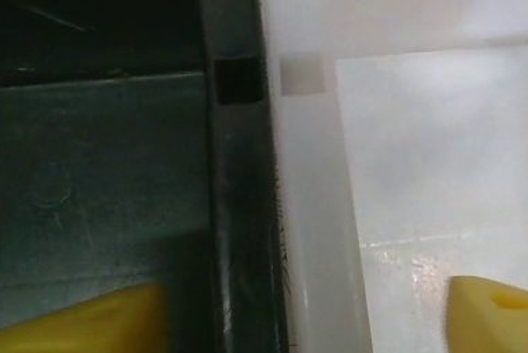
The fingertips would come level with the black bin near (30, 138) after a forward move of 6.3 cm.
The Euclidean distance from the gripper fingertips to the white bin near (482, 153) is 8.8 cm.
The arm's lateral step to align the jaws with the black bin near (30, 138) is 7.7 cm left.
